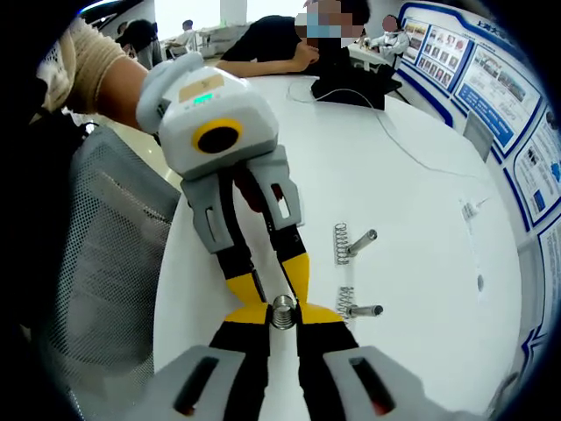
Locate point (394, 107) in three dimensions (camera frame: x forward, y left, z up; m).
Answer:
(0.468, -0.374, 0.371)

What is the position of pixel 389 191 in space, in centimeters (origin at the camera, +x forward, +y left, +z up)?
(27.9, -18.1, 4.3)

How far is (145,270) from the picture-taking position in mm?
200

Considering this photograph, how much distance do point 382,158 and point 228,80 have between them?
33.7 centimetres

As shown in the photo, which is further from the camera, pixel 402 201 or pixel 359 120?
pixel 359 120

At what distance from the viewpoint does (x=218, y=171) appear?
0.426ft

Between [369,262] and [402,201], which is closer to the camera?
[369,262]

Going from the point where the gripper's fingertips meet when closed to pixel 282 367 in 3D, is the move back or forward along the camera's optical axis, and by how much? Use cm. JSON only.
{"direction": "forward", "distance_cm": 2.8}

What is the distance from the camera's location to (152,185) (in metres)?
0.202

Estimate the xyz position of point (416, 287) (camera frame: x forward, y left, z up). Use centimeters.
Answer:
(20.5, -19.3, -10.3)

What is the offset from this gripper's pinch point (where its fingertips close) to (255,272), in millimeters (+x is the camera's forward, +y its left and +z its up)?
(9, 26, 20)

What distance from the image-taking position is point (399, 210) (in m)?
0.264

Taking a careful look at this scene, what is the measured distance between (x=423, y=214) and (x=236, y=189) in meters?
0.322

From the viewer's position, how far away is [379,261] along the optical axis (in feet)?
0.724

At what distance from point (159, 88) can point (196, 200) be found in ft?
0.281

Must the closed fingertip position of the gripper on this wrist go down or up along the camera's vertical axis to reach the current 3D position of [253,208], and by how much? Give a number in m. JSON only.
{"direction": "up", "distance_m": 0.070}

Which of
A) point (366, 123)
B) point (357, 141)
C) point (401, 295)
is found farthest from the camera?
point (366, 123)

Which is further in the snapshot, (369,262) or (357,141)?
(357,141)

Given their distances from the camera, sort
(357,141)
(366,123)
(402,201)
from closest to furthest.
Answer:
(402,201)
(357,141)
(366,123)

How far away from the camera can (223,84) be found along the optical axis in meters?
0.071

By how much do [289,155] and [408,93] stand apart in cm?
356.9

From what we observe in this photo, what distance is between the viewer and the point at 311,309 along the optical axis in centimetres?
9.7

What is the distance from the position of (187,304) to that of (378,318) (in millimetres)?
232

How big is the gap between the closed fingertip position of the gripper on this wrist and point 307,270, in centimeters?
2.6

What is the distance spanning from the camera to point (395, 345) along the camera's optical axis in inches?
6.54

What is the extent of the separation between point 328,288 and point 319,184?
149 mm

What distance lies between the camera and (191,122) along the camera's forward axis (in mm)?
71
